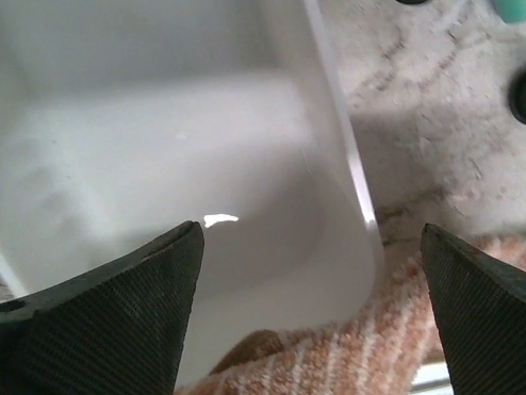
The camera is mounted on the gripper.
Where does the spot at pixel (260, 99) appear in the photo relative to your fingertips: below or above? above
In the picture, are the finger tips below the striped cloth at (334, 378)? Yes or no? no
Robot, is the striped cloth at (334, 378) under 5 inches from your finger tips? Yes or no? yes
